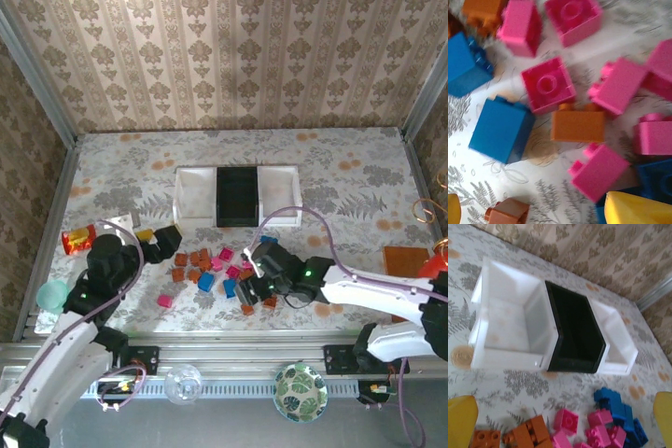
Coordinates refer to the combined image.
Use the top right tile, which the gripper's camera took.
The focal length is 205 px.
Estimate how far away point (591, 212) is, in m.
0.15
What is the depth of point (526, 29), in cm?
14.2
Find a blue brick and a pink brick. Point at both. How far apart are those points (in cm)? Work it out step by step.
Blue brick: pixel (670, 183), depth ≈ 12.2 cm
Pink brick: pixel (597, 169), depth ≈ 12.2 cm
Difference across the image ≈ 4.6 cm
Depth difference = 12.2 − 12.2 = 0.0 cm
Straight-line distance = √(difference across the image² + depth difference²) = √(4.6² + 0.0²) = 4.6 cm
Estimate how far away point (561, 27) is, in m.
0.15
